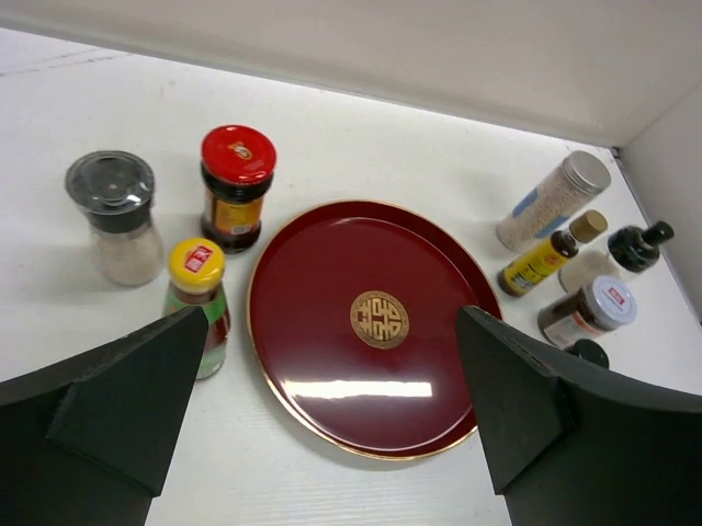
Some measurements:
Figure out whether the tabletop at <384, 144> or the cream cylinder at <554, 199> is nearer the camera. the cream cylinder
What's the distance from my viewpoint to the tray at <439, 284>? 53.6 centimeters
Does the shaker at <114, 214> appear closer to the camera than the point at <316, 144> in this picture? yep
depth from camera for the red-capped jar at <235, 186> 36.9 centimeters
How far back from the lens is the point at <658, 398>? 6.8 centimeters
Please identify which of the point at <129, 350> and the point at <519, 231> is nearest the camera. the point at <129, 350>
